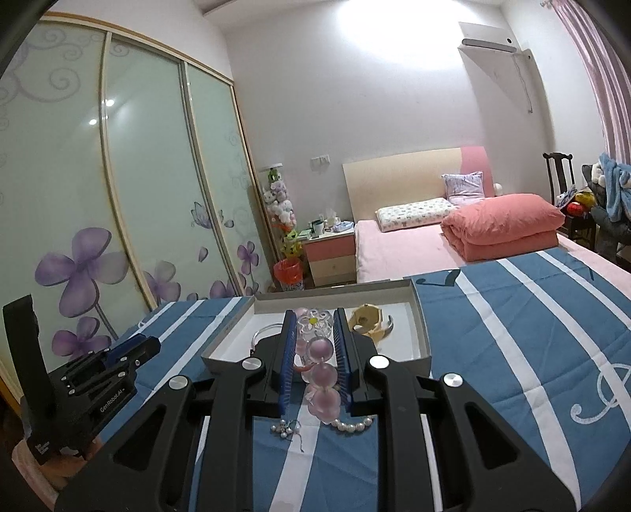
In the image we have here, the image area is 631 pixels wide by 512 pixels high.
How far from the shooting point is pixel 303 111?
6.769 feet

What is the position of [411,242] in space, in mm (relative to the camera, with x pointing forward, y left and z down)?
(1501, -625, -84)

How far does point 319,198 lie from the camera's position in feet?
7.621

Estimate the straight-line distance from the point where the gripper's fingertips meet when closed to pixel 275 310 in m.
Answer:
0.372

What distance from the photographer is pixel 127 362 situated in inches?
5.50

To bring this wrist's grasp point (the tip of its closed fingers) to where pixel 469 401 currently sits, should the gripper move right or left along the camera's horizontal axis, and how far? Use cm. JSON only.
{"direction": "right", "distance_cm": 4.3}

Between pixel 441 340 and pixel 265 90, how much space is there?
2600 mm

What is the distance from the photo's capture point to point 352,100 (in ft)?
6.408

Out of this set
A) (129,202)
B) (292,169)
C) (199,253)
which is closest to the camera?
(129,202)

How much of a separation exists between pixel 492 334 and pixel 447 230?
1314mm

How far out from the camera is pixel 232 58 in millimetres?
1932

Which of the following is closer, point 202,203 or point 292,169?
point 202,203

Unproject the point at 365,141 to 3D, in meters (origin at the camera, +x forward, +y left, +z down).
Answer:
(2.074, -0.475, -1.065)

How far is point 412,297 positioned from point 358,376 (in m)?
0.362

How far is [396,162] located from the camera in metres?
2.030

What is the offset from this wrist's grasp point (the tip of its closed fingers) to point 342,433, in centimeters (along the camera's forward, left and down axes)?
(7.2, -2.7, 14.8)

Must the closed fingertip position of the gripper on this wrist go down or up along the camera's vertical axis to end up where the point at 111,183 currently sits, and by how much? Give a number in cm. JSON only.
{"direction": "up", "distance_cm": 35.6}

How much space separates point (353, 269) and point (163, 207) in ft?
5.185

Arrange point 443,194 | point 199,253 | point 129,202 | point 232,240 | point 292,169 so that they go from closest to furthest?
point 129,202, point 199,253, point 232,240, point 443,194, point 292,169

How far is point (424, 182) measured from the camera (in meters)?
2.014

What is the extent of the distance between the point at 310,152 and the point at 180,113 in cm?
126.9

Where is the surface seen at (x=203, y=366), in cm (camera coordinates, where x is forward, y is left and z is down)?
(35.2, 19.0, 18.9)

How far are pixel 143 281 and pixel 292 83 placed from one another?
219.5 centimetres

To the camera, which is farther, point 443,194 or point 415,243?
point 443,194

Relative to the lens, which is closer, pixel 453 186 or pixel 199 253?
pixel 199 253

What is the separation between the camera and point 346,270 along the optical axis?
2.143 metres

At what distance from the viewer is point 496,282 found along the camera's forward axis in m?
0.369
